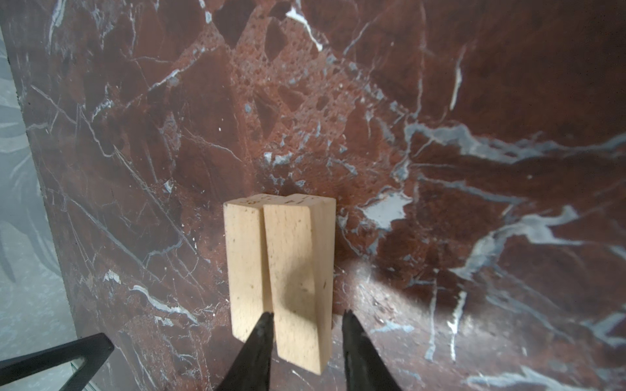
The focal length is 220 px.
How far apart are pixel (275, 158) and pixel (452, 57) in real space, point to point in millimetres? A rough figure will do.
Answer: 91 millimetres
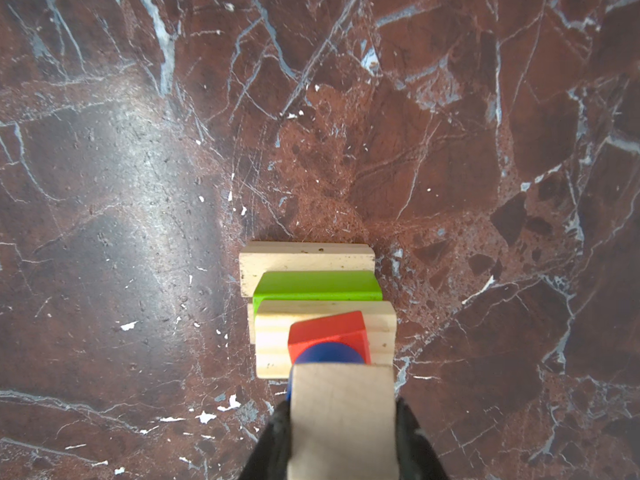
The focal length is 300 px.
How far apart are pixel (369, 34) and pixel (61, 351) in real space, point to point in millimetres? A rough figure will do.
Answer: 273 millimetres
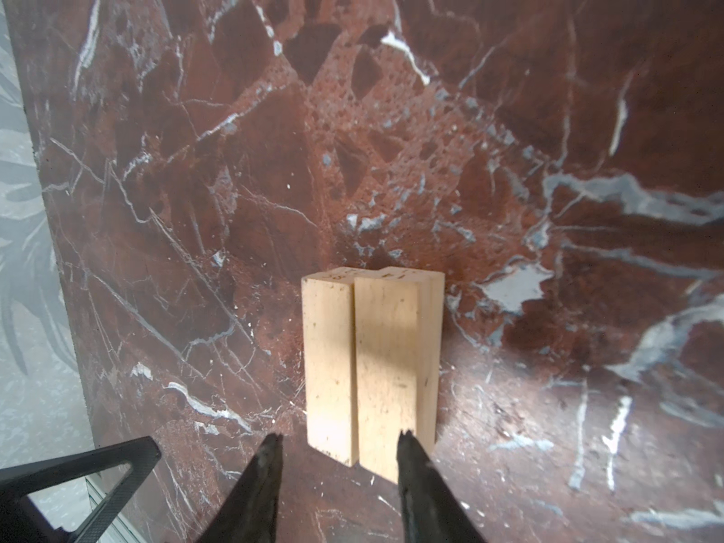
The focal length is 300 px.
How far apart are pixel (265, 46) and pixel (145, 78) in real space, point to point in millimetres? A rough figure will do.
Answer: 125 millimetres
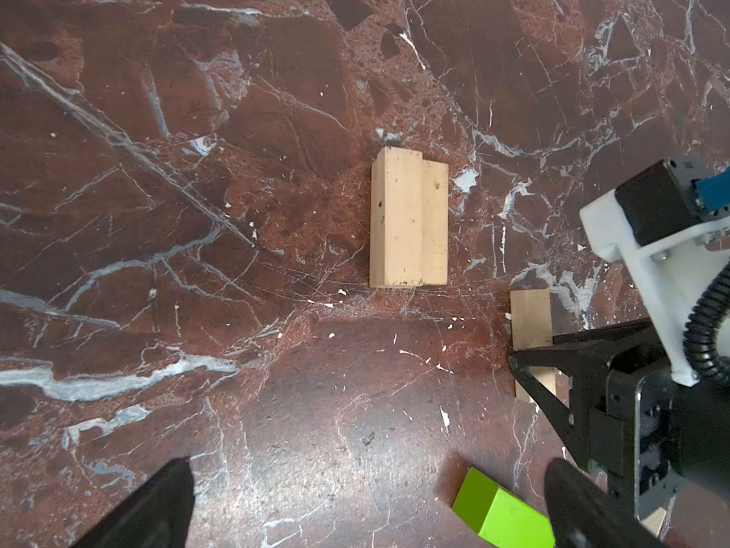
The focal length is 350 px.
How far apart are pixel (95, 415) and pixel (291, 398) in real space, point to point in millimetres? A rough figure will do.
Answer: 95 millimetres
